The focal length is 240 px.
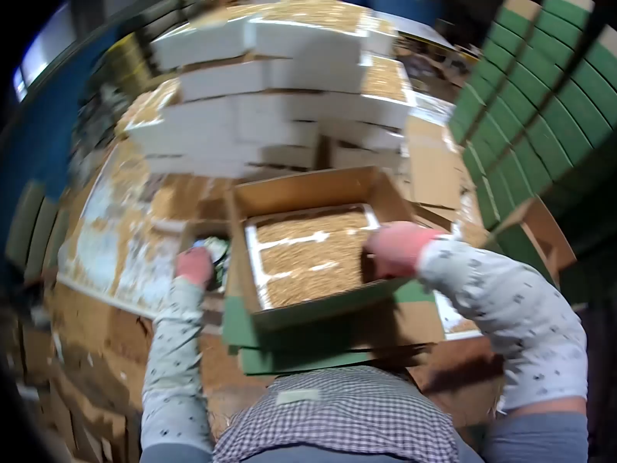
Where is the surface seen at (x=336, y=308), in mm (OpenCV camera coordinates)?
(46, 131, 387)

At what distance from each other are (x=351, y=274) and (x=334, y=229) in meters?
0.095

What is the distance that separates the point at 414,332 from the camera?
0.425 meters

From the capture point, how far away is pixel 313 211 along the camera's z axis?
442 mm

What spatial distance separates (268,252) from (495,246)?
569 millimetres

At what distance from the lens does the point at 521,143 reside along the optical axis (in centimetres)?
48.7

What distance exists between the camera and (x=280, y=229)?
416 millimetres

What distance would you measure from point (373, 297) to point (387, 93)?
1.323 ft

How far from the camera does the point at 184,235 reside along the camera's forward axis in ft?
1.750

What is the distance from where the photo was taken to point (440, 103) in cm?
108.9

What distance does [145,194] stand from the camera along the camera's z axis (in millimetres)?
709

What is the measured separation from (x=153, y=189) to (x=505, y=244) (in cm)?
108.7

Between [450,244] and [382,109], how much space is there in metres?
0.344

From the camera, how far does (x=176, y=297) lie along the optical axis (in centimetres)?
35.6

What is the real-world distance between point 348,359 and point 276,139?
1.653 ft

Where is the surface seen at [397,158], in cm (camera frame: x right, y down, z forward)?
(21.8, -18.6, 54.8)

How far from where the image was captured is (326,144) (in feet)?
1.887

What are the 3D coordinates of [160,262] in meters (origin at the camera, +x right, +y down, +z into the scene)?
(-0.457, 0.090, 0.621)
